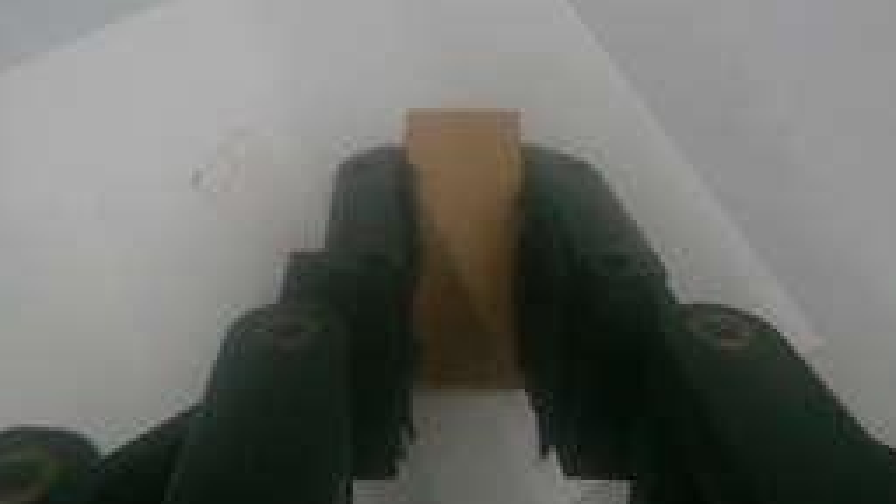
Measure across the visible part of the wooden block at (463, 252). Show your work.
Actual size ≈ 3.4 cm
Endpoints: (463, 113), (463, 386)
Apparent size = 386 − 113 = 273 px
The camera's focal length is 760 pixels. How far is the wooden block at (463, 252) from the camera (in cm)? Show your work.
Distance from the camera = focal length × actual size / apparent size = 760 × 3.4 / 273 = 9.5 cm
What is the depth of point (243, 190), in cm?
11.7
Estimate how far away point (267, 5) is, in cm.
12.8
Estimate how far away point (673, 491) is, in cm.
6.8
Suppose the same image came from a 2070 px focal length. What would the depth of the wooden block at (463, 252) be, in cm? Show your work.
Distance from the camera = focal length × actual size / apparent size = 2070 × 3.4 / 273 = 25.8 cm
